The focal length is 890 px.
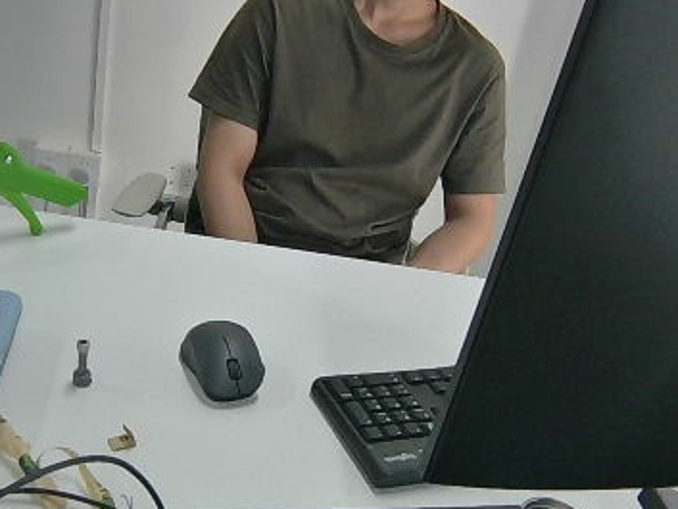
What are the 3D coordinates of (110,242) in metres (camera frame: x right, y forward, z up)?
(-0.264, 1.014, 0.013)

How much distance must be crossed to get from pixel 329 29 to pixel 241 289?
59.0 cm

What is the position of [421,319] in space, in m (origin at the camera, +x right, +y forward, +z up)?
(0.091, 0.985, -0.072)

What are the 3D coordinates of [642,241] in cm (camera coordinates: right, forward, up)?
(15.0, 44.9, 0.6)

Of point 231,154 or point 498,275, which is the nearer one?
point 498,275

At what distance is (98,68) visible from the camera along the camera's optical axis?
7.209 ft

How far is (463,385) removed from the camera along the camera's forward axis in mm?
476

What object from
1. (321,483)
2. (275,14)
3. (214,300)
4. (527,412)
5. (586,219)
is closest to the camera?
(586,219)

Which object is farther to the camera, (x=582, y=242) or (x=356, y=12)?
(x=356, y=12)

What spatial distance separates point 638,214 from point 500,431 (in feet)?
0.466

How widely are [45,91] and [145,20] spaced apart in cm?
31.8

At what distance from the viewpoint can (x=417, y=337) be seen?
37.28 inches

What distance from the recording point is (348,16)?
4.620ft

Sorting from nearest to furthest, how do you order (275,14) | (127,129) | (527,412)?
(527,412), (275,14), (127,129)

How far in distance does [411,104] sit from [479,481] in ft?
3.173

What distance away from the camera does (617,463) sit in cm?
53.2

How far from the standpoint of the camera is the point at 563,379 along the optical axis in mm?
487

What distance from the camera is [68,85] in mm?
2224

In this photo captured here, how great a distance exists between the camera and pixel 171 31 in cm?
218.5

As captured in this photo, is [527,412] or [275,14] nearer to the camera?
[527,412]

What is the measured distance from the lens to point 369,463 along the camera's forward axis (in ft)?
2.358

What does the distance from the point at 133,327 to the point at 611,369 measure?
0.507 m

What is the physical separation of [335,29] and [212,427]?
838 mm
